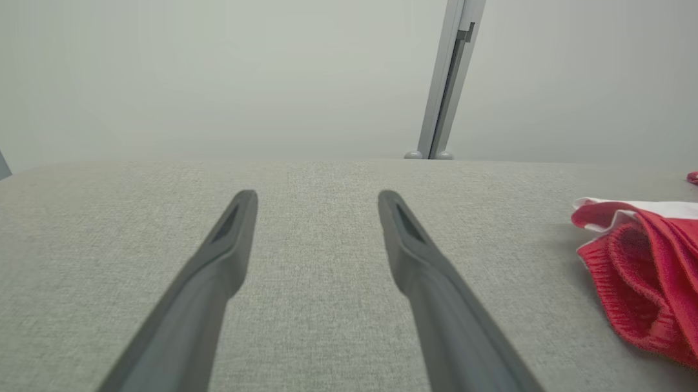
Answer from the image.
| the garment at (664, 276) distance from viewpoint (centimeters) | 17.6 |
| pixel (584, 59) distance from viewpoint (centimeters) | 62.8 |
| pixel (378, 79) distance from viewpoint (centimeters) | 62.4 |
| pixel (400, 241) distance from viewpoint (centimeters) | 8.6 |
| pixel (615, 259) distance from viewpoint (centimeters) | 20.7 |
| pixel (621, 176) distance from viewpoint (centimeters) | 40.8 |
